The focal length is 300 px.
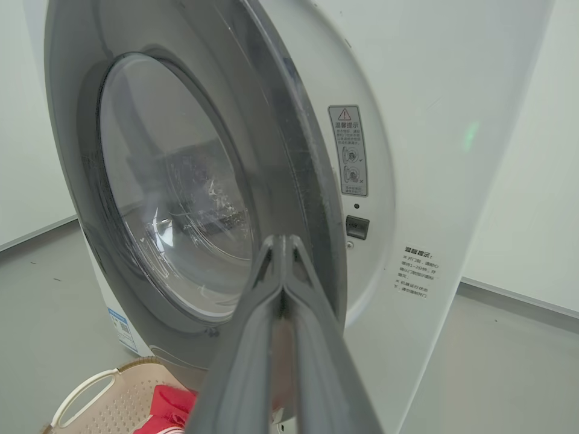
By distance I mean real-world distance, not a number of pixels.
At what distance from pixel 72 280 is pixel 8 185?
1.219ft

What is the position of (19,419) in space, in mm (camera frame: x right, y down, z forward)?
(-525, 394, 498)

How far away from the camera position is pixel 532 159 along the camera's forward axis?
71.0 cm

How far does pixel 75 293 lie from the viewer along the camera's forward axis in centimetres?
84.1

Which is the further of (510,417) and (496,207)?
(496,207)

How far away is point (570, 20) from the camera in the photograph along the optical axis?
596 millimetres

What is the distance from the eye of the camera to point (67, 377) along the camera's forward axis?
591mm

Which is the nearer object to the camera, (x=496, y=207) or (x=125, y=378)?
(x=125, y=378)

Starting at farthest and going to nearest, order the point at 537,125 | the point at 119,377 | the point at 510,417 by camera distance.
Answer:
the point at 537,125 > the point at 510,417 > the point at 119,377

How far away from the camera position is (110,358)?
0.643m

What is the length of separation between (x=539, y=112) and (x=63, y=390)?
46.64 inches

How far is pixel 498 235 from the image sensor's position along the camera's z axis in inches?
31.81

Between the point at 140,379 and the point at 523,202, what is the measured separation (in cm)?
93.2

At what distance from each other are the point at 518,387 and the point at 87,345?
1.002 metres

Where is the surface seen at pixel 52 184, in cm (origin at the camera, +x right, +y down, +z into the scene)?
(-85.3, -11.9, 101.1)

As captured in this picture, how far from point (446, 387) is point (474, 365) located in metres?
0.111

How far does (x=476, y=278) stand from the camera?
0.883 m

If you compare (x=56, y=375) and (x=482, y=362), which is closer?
(x=56, y=375)

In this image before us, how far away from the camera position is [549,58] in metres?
0.635

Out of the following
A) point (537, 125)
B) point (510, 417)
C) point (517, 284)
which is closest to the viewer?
point (510, 417)

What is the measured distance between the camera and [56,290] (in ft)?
2.762

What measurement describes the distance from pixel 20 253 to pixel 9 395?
0.675 meters

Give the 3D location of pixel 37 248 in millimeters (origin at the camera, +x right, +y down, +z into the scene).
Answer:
(-963, 115, 1055)
